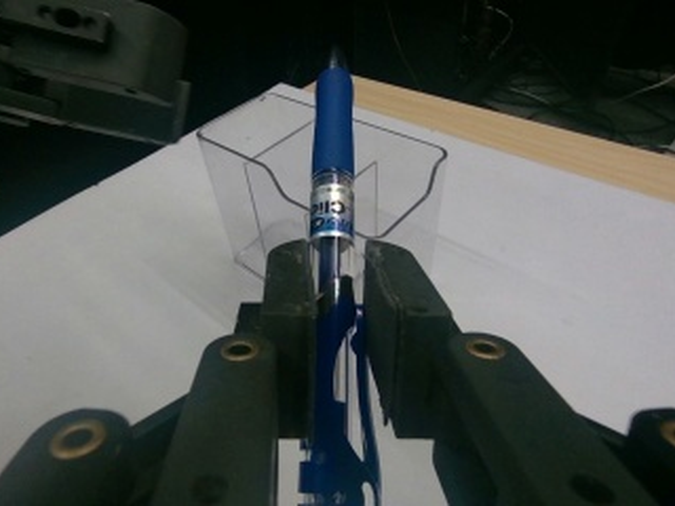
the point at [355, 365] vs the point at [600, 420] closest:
The point at [355, 365].
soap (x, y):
Not in the image.
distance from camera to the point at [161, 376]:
10.1 inches.
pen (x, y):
[330, 199]
